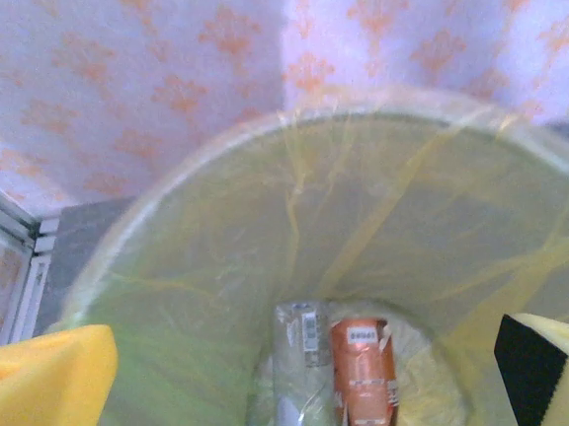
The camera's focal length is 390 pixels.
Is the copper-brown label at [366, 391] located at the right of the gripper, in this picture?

yes

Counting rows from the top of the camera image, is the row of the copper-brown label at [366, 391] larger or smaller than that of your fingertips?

The row number is larger for the copper-brown label at [366, 391].

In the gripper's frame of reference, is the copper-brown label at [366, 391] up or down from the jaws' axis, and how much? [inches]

It's 9.1 inches down.

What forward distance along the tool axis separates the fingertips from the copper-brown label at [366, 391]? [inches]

The copper-brown label at [366, 391]: 6.2 inches.

